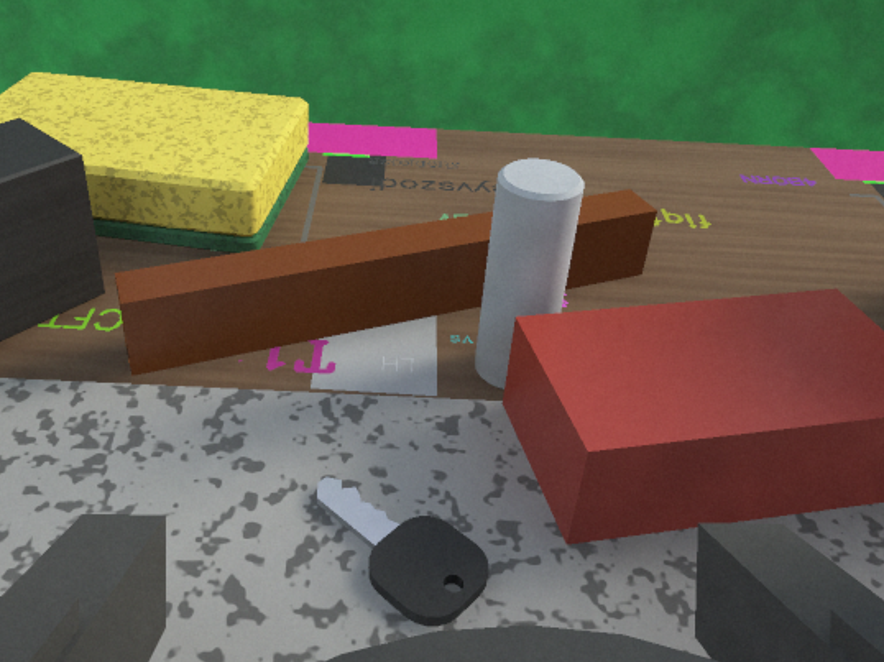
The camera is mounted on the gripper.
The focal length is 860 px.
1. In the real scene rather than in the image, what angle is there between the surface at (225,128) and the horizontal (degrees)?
0
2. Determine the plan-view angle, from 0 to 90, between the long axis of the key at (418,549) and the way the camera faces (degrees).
53
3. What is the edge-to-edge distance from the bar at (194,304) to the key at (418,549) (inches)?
2.0
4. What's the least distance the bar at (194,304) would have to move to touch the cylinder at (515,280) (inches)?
0.7
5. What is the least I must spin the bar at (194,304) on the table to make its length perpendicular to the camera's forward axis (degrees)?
24
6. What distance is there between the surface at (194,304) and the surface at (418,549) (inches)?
3.3
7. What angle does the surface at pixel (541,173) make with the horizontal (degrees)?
0
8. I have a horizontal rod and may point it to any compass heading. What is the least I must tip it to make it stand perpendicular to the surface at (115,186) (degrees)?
0
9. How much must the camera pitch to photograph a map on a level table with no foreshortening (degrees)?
53
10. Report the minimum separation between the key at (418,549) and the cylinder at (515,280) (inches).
1.9
